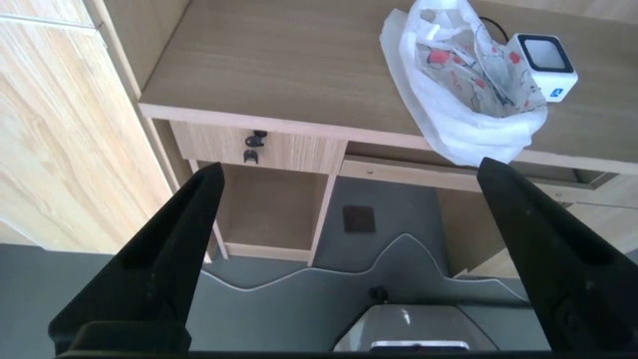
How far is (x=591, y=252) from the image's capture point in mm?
83

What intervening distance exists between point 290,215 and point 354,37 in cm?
59.5

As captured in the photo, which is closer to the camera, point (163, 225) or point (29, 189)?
point (163, 225)

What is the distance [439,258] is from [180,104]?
3.322 feet

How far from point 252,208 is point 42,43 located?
715 millimetres

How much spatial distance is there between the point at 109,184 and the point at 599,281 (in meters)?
0.76

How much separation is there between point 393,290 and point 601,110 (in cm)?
74.6

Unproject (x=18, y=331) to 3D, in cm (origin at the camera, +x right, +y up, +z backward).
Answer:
(-85.3, -40.1, -92.1)

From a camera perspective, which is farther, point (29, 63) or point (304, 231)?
point (304, 231)

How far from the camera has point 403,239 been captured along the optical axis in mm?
1193

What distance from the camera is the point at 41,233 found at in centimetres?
86.7

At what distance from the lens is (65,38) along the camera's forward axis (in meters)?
0.39

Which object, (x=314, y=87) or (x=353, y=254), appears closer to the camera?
(x=314, y=87)

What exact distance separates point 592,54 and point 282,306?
3.418ft

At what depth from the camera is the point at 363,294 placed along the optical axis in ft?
3.54

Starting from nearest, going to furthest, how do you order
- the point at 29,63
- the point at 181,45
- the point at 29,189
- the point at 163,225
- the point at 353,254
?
the point at 163,225, the point at 29,63, the point at 181,45, the point at 29,189, the point at 353,254

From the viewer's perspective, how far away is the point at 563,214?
0.09 metres

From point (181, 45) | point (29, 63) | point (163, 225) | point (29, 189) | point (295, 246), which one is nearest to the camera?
point (163, 225)

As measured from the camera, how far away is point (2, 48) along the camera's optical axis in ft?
1.32

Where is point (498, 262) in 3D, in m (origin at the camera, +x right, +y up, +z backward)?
(0.538, -0.220, -0.975)

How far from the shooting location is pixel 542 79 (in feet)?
1.85

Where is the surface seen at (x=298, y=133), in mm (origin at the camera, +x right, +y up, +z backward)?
(-32, 86, -506)

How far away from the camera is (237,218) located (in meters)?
1.03
